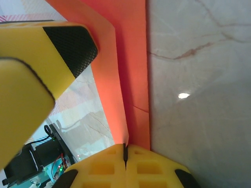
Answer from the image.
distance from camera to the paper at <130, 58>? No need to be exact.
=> 7 cm.
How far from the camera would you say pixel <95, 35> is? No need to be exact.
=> 7 cm.
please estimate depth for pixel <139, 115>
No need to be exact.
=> 8 cm.
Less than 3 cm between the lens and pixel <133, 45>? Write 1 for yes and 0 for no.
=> 0
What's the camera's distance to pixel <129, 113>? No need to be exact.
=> 8 cm.
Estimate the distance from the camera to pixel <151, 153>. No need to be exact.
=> 8 cm.
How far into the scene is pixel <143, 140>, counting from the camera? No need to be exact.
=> 8 cm.
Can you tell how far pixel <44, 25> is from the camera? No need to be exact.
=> 7 cm.
